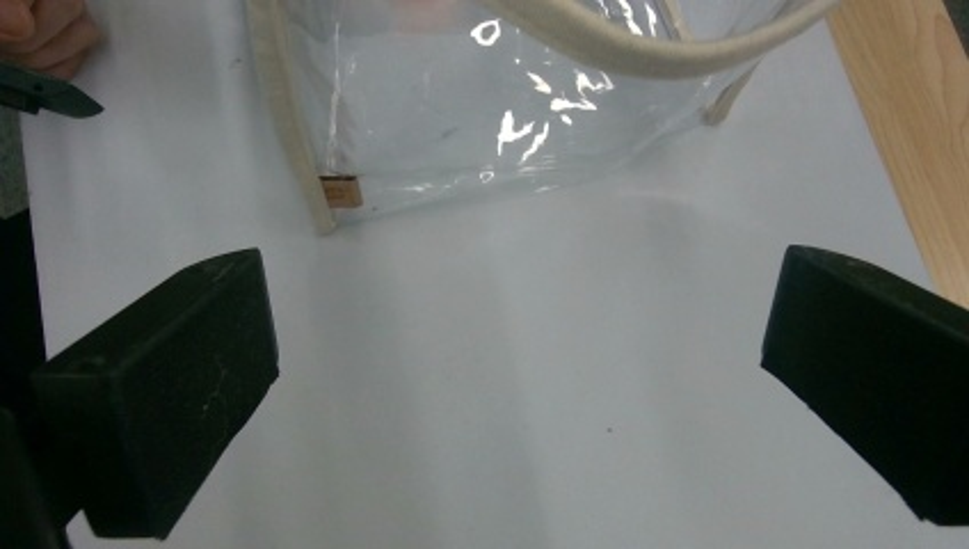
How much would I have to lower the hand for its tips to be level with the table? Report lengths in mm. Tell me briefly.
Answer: The drop is 167 millimetres.
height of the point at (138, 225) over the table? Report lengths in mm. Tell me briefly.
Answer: It's 0 millimetres up.
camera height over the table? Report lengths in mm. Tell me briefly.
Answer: It's 279 millimetres up.
